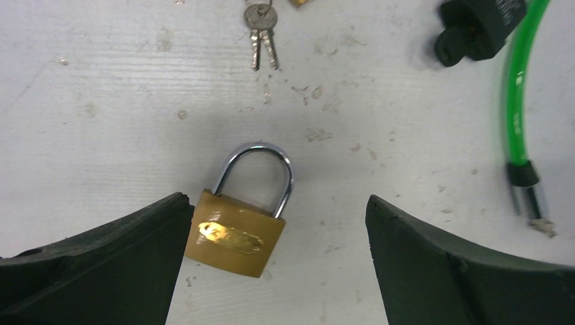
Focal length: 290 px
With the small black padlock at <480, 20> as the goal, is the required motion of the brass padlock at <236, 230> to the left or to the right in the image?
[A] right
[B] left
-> A
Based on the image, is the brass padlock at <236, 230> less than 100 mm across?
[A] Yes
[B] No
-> A
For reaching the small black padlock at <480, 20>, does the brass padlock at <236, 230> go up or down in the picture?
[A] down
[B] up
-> B
